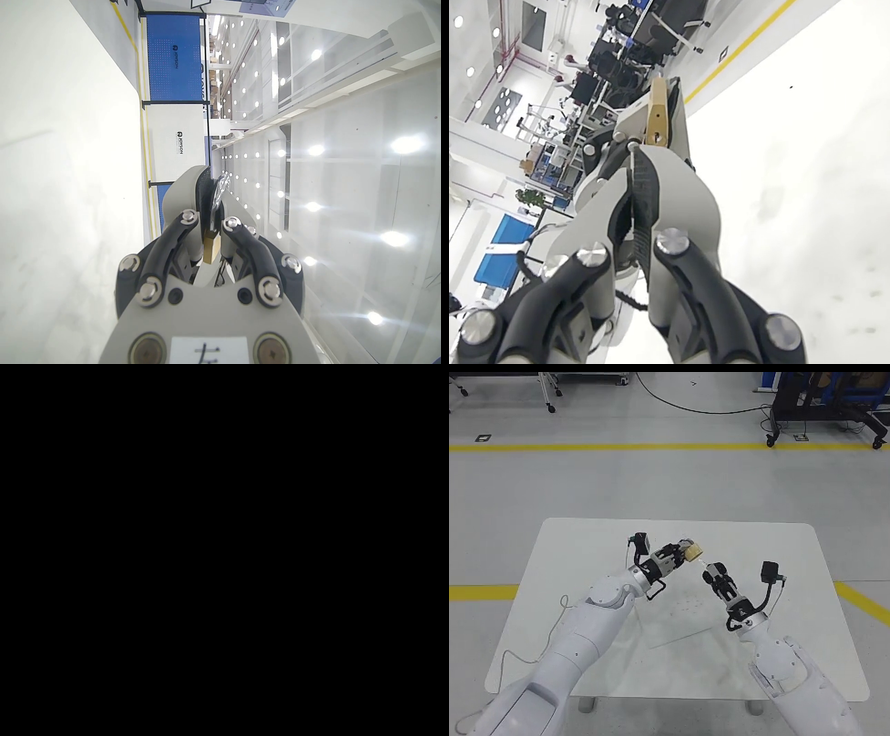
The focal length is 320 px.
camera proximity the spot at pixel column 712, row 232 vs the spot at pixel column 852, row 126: the spot at pixel column 712, row 232
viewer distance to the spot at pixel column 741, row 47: 235.3 cm
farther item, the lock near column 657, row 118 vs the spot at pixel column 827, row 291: the spot at pixel column 827, row 291
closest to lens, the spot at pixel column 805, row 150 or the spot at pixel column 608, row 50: the spot at pixel column 805, row 150
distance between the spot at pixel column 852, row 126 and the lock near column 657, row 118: 19.5 cm
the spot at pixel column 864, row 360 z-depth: 21.2 cm
